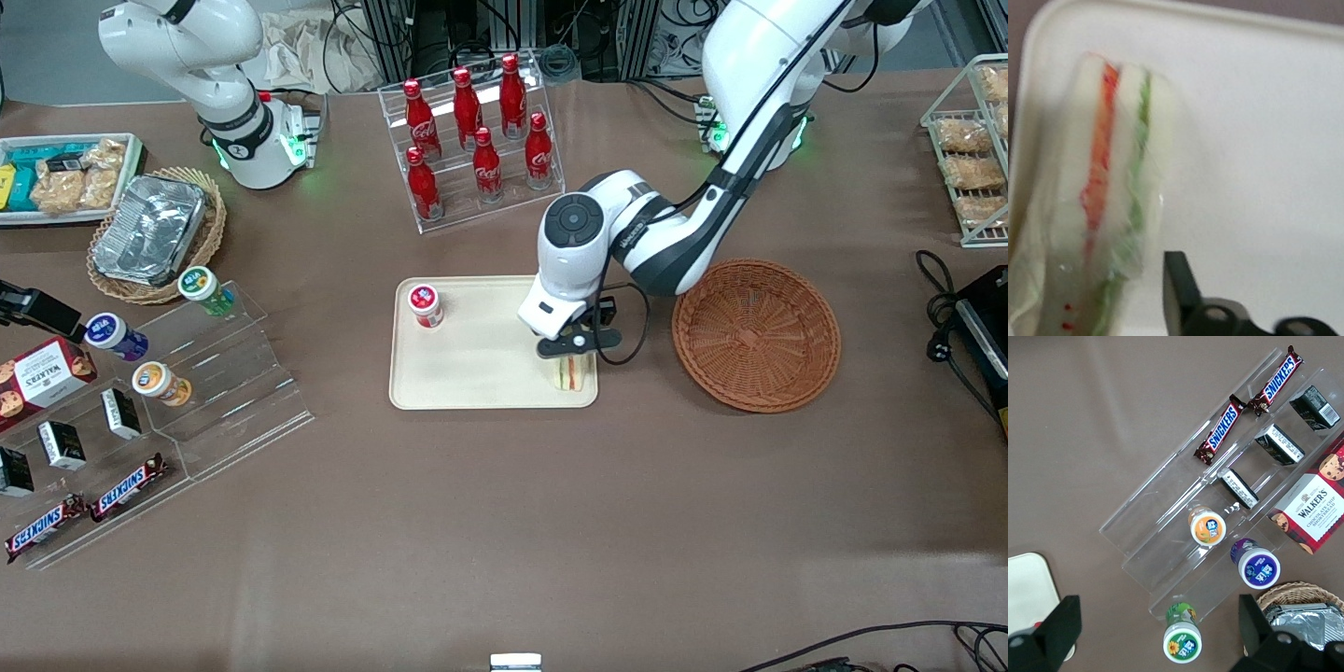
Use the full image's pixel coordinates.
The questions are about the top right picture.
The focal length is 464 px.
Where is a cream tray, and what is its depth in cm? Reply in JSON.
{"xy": [1311, 181], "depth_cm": 25.4}
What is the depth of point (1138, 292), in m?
0.266
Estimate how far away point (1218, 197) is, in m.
0.256
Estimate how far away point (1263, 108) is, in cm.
24.8
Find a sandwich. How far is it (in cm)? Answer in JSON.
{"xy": [1114, 158], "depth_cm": 23.4}
